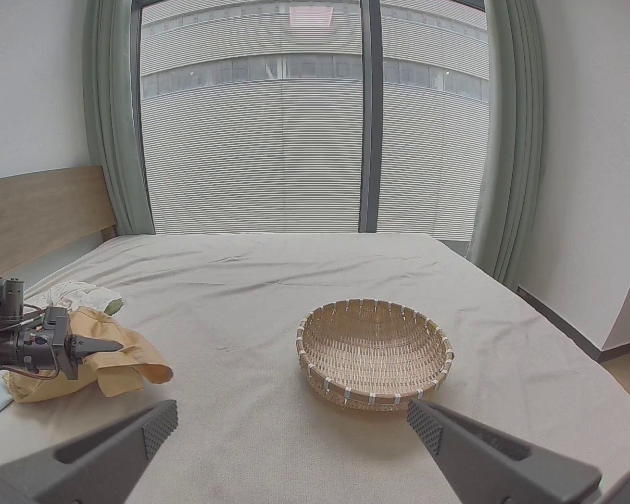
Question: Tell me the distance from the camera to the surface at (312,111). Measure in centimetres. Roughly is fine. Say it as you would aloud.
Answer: one hundred thirty-six centimetres

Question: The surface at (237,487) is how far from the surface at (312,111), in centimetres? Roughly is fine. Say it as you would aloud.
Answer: one hundred fifty-nine centimetres

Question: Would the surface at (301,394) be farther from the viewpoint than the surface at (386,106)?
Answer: nope

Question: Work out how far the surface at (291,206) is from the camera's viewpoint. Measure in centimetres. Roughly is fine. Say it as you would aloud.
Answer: one hundred fifty-one centimetres

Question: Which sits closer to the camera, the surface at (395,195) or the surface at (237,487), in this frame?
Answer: the surface at (237,487)

